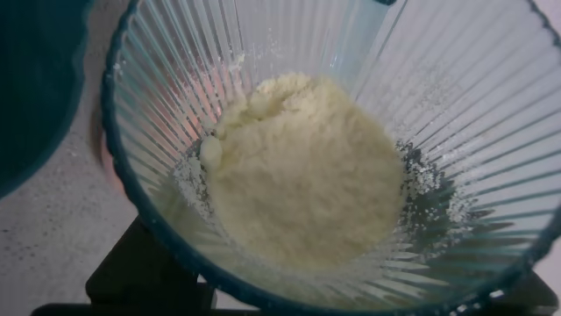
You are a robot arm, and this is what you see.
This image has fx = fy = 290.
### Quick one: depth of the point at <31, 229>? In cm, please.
It's 21.4 cm away.

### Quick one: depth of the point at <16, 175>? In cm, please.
It's 12.3 cm away.

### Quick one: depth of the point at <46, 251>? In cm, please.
It's 22.8 cm away.

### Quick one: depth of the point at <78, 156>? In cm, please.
It's 23.9 cm away.

